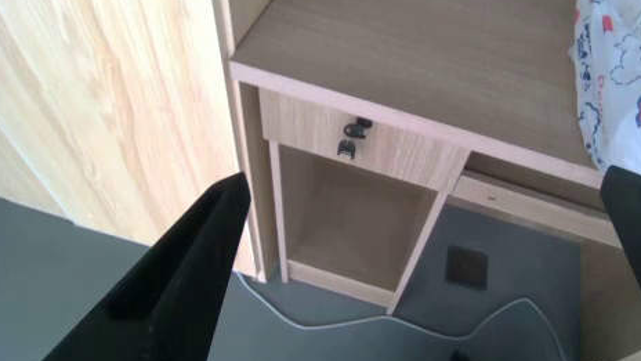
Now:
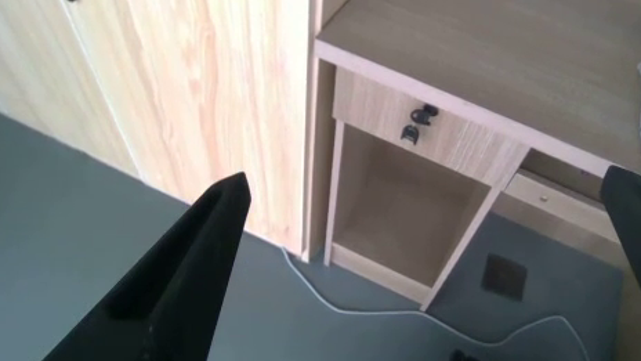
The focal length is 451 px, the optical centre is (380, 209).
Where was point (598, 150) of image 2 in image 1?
[540, 146]
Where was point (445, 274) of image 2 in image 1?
[407, 276]
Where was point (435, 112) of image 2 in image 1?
[369, 125]
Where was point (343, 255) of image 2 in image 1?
[300, 270]
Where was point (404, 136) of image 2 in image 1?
[340, 151]
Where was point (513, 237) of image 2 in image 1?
[470, 226]
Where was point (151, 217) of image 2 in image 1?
[89, 259]
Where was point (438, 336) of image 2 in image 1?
[411, 339]
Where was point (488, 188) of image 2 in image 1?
[435, 193]
